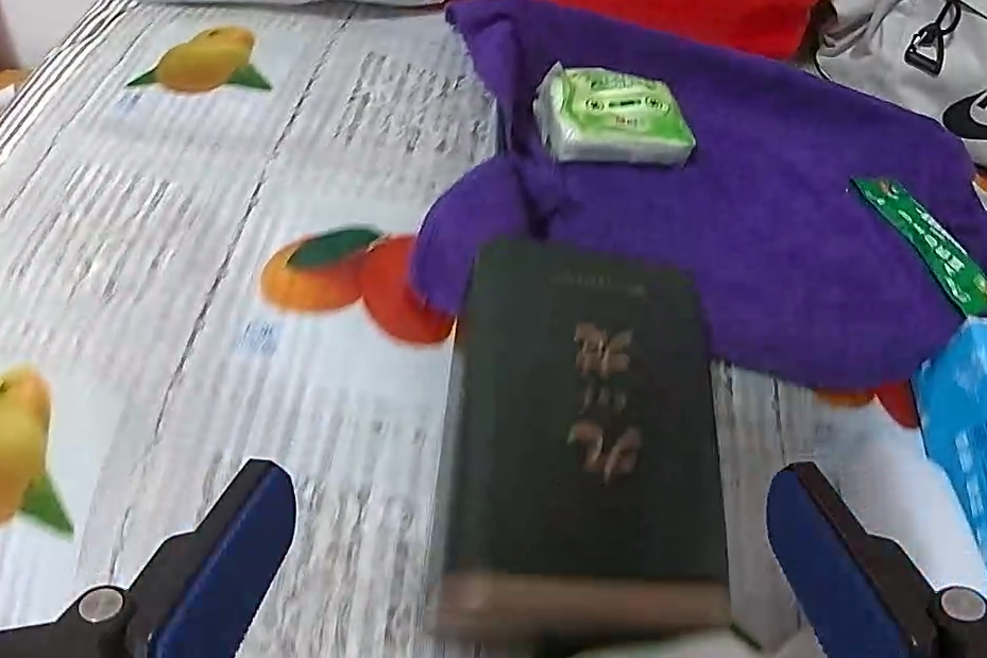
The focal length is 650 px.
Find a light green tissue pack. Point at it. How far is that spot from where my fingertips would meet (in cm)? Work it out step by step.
Where the fingertips would meet: at (529, 462), depth ≈ 13.1 cm
Light green tissue pack: at (592, 112), depth ≈ 32.3 cm
Ahead = object depth - fingertip depth = 32.3 - 13.1 = 19.2 cm
Right of the fingertips ≈ 3.1 cm
Down from the fingertips ≈ -12.6 cm
Distance = sqrt(ahead^2 + right^2 + down^2) = sqrt(19.2^2 + 3.1^2 + (-12.6)^2) = 23.2 cm
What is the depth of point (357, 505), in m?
0.209
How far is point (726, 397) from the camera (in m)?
0.271
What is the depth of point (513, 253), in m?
0.209
